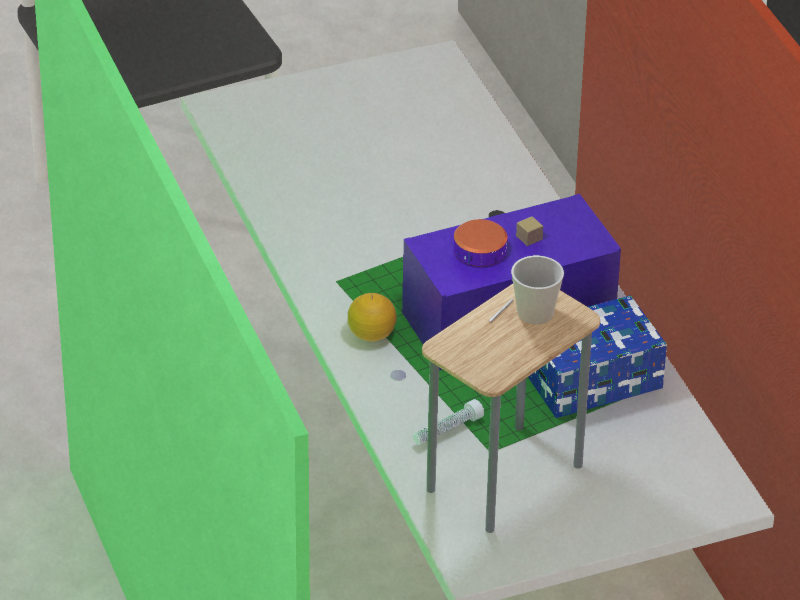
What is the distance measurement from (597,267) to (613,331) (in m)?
0.120

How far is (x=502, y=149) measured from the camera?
539.5 cm

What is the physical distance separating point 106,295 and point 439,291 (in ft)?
2.256

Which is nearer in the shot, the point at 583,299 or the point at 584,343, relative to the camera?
the point at 584,343

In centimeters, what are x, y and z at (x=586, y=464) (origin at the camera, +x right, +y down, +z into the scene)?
(28.8, 25.4, 478.2)

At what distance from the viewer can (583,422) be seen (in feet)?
15.452

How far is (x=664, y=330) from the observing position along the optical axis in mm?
5718

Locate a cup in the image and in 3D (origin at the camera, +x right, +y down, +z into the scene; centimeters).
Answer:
(536, 288), at (20.0, -1.7, 452.2)

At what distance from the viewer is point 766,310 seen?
524.4cm

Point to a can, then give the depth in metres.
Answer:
[480,242], 4.891 metres

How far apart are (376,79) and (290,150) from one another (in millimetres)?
259

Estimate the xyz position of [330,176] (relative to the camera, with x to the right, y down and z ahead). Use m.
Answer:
(-0.120, -0.213, 5.329)

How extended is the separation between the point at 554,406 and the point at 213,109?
3.230 feet

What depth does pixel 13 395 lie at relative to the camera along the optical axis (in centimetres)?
613.9

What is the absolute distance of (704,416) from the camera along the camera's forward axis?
15.979ft

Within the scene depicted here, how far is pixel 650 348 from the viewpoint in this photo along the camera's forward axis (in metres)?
4.847

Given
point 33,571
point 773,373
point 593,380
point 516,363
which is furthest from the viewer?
point 33,571

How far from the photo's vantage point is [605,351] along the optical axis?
15.879 ft

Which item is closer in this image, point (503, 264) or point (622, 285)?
point (503, 264)
